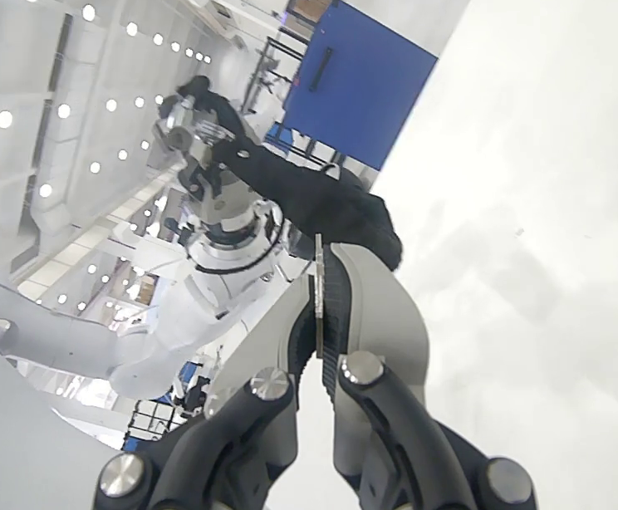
**Please identify which of the key at (317, 288) and point (166, 75) is nearest the camera.**
the key at (317, 288)

**How far is point (251, 163) from me, looking through this camera (cm)?**
29.2 cm

**Which is closer to the camera if you compare point (584, 453) and point (502, 176)?**
point (584, 453)

**is point (567, 218) more distant from the lens than point (214, 438)**
yep

**Need depth of point (576, 182) from the camera. (Unit: cm)**
35.0 cm

**If you stretched a string from point (567, 218) straight to point (214, 438), how long would it be (cm)?**
36.7 cm

**Give me the direct distance from the key at (317, 288) to point (502, 176). (Unit: cm)**
40.8 cm

